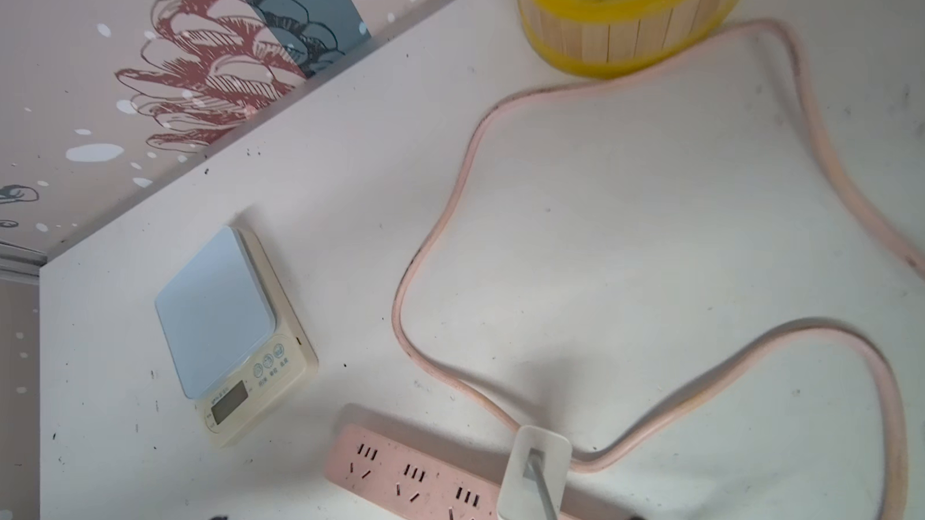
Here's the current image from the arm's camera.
**If the scale at (x=238, y=341) slid sideways at a constant speed, which way, right or left, would get it out of the photo sooner?**
left

**If this photo were flipped vertically, which side would the scale at (x=238, y=341) be on, right or left?**
left

